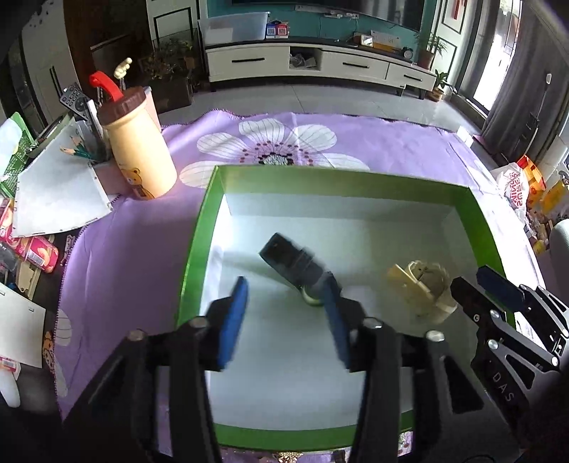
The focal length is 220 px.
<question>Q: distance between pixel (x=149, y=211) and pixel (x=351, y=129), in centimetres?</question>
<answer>35.1 centimetres</answer>
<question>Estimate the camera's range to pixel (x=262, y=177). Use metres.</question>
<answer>0.189 metres</answer>
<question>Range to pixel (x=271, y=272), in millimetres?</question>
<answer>203 millimetres</answer>
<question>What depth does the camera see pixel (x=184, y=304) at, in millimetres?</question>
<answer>119 millimetres</answer>
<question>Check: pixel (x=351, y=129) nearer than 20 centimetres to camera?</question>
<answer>No</answer>
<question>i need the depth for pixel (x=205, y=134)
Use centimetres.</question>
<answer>33.2 centimetres</answer>
